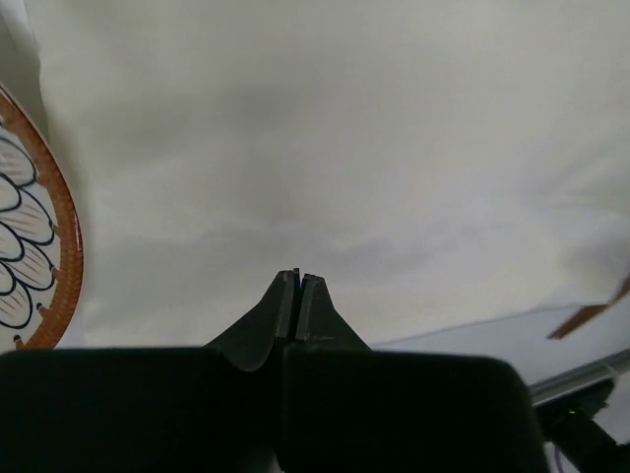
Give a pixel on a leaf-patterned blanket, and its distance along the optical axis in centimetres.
Leaf-patterned blanket not visible.

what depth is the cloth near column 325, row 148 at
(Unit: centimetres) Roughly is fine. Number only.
22

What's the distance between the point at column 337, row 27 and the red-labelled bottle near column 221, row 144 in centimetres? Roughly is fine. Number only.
Not found.

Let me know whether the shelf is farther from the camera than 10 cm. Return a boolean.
Can't see any shelf.

